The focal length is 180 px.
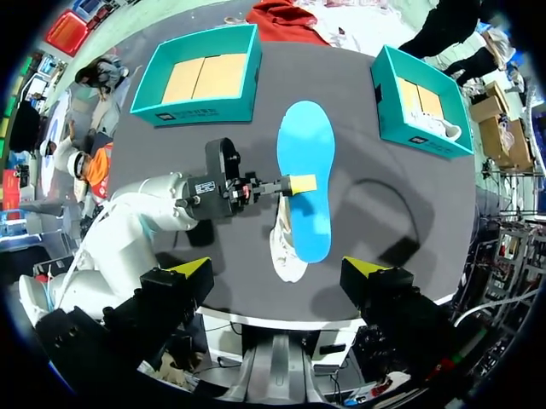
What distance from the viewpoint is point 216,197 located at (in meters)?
0.231

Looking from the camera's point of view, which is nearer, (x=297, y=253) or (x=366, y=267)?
(x=366, y=267)

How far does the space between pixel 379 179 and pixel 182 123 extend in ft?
2.109

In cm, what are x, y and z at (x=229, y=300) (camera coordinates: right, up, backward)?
(-15.3, -33.7, -50.2)

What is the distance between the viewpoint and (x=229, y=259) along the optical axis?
0.500 metres

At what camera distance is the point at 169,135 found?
508mm

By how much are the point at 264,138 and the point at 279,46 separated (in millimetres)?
382

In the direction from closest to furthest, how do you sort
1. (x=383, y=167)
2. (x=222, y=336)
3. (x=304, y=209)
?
(x=304, y=209), (x=383, y=167), (x=222, y=336)

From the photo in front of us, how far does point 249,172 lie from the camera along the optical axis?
1.626 feet

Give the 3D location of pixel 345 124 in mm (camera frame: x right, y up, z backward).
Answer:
(202, 213, -483)

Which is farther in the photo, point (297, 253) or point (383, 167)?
point (383, 167)

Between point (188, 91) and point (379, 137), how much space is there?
649 millimetres

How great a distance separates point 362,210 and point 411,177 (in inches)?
8.66

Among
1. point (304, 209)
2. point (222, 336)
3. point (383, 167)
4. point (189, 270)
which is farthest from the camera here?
point (222, 336)

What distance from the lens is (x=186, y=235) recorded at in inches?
19.93

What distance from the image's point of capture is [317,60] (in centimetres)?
48.4

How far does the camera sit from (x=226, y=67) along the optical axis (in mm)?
491

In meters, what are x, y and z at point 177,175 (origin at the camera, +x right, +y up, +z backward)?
(-0.155, 0.033, -0.249)

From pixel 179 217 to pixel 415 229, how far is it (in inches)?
25.96

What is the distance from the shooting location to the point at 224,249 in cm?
50.0

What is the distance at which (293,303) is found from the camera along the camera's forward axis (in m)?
0.492

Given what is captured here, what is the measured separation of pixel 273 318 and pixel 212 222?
0.369 metres
